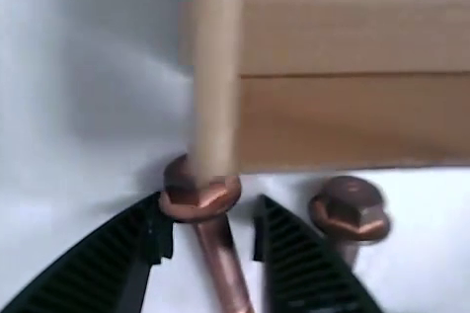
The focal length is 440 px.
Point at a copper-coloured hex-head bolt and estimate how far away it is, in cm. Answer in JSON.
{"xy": [346, 210], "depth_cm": 11.7}
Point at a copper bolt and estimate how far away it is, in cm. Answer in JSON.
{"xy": [198, 207], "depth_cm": 11.4}
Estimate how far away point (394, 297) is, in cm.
14.1
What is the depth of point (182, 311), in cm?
14.2
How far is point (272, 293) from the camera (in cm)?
9.0
